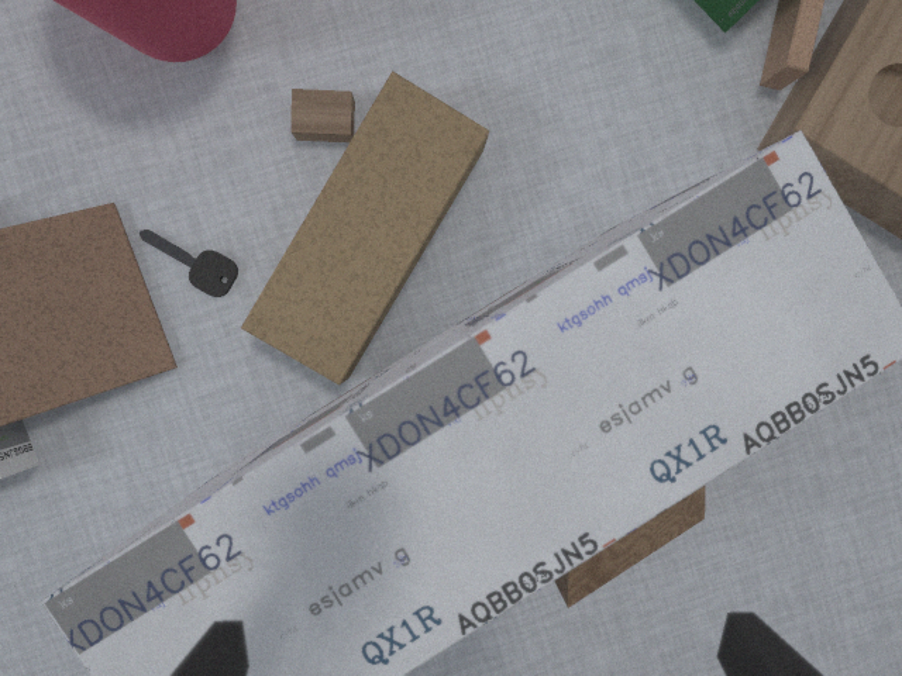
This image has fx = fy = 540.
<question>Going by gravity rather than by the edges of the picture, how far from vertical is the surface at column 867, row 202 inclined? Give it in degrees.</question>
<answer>0</answer>
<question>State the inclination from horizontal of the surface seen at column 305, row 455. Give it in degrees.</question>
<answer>0</answer>
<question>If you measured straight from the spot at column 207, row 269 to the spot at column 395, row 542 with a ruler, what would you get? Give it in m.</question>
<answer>0.198</answer>
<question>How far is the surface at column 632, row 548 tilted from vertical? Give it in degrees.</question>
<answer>48</answer>
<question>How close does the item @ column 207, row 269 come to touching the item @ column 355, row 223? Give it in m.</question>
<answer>0.024</answer>
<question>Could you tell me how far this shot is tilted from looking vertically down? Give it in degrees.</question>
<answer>3</answer>
